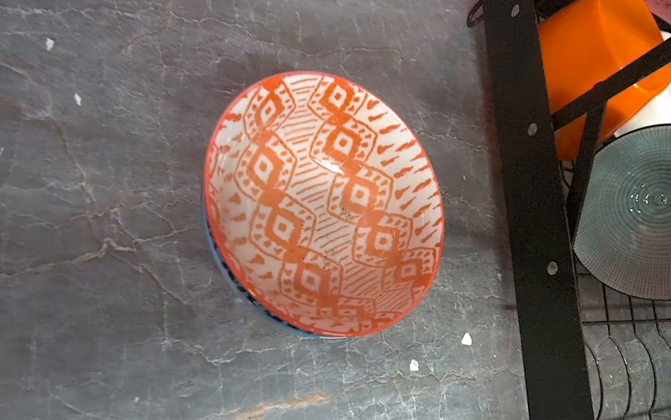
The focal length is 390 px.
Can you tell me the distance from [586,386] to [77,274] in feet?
0.897

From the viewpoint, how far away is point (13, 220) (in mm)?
205

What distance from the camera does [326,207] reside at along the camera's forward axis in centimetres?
23.2

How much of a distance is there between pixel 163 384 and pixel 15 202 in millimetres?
103

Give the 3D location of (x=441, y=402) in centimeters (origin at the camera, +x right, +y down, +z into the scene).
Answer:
(7.2, 12.1, 24.3)

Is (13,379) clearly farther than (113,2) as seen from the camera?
No

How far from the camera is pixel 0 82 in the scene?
0.731ft

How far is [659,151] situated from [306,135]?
0.241m

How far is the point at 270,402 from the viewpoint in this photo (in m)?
0.212

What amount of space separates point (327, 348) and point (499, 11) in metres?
0.282

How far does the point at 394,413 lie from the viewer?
0.231 metres

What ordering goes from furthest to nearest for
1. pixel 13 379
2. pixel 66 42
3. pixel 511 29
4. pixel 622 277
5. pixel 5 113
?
pixel 511 29 → pixel 622 277 → pixel 66 42 → pixel 5 113 → pixel 13 379

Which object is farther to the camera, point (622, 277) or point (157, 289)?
point (622, 277)

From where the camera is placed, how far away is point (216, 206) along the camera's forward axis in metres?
0.166

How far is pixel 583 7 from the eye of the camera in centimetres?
27.3

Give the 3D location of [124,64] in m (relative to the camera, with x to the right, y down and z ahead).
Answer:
(-0.111, -0.071, 0.246)

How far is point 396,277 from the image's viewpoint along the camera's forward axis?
0.206 meters

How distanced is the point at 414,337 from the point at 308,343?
73mm

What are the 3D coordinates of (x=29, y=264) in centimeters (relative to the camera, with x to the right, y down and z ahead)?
(-13.6, 2.5, 20.1)

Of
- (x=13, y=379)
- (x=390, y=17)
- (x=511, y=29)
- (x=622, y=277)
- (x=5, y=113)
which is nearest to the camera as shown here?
(x=13, y=379)

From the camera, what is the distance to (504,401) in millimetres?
260

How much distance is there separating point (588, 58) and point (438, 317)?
206 mm

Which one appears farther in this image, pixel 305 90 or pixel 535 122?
pixel 535 122
